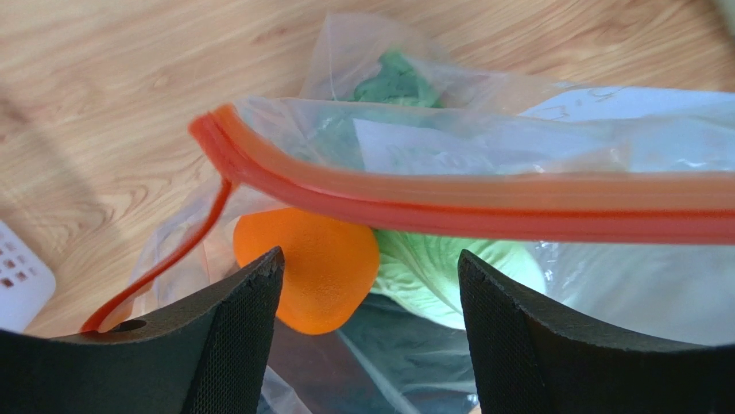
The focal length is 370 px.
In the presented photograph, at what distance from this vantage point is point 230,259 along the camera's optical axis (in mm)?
273

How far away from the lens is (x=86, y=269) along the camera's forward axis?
275 mm

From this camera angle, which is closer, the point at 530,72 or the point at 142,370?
the point at 142,370

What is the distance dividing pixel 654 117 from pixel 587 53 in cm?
6.9

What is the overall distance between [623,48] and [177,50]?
306mm

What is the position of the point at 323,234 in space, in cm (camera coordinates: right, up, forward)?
(-2.1, -1.0, 16.1)

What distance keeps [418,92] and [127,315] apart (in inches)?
10.77

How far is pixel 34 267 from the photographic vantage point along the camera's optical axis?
10.07 inches

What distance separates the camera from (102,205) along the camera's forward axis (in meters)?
0.265

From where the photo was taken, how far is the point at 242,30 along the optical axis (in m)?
0.243

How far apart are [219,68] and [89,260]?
17.3 cm

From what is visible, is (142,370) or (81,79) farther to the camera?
(81,79)

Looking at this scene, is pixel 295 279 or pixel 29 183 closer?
pixel 295 279

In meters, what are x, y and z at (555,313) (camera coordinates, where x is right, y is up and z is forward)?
(0.043, -0.024, 0.088)

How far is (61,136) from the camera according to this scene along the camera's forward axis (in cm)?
25.2

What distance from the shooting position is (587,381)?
60mm

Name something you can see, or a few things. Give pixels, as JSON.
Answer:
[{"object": "zip-top bag", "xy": [483, 138]}]

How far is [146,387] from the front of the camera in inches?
2.35
